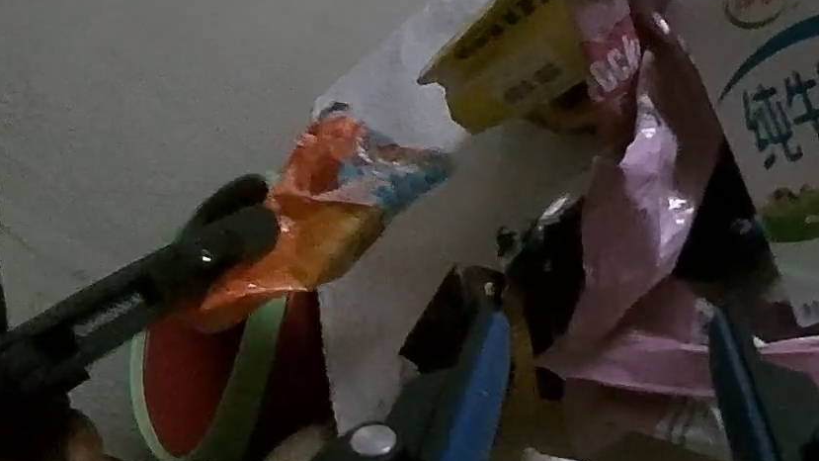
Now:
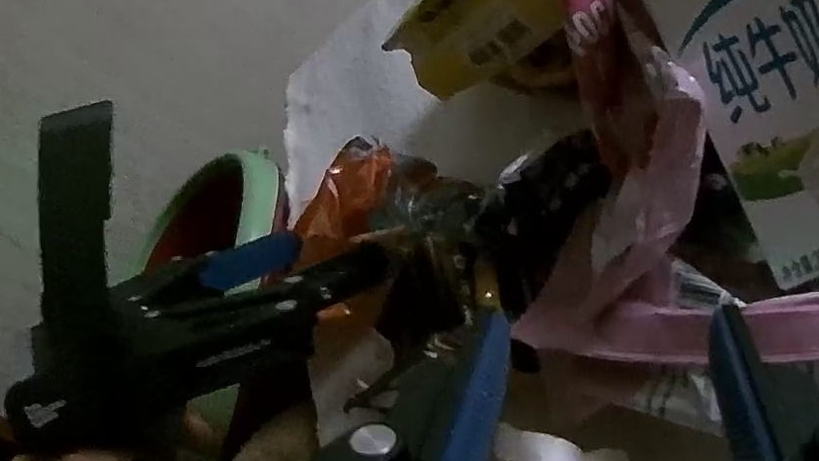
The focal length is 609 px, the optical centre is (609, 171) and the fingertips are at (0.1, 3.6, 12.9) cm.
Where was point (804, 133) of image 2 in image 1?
out of view
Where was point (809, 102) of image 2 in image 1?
out of view
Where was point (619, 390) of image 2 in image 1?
[641, 418]
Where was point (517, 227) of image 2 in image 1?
[551, 264]
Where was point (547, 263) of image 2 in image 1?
[574, 296]
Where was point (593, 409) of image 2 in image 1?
[615, 435]
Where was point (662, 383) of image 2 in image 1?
[682, 413]
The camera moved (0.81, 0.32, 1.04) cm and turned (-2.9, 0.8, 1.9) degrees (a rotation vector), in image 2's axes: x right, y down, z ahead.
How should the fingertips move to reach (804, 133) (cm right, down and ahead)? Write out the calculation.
Match in image 1: out of view, so can't triangulate
Depth ≈ 15.1 cm
Right of the camera ≈ 5.0 cm
Down from the camera ≈ -1.0 cm
From the fingertips = (right, down, depth) - fingertips = (5.0, -1.0, 15.1) - (0.1, 3.6, 12.9) = (4.9, -4.6, 2.2) cm
Would closing now pinch that exact spot? no
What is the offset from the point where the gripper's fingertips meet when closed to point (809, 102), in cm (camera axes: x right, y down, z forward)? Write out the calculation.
Match in image 1: out of view, so can't triangulate
Depth ≈ 15.0 cm
Right of the camera ≈ 5.1 cm
Down from the camera ≈ -1.8 cm
From the fingertips = (right, down, depth) - fingertips = (5.1, -1.8, 15.0) - (0.1, 3.6, 12.9) = (5.0, -5.4, 2.1) cm
Would closing now pinch that exact spot? no
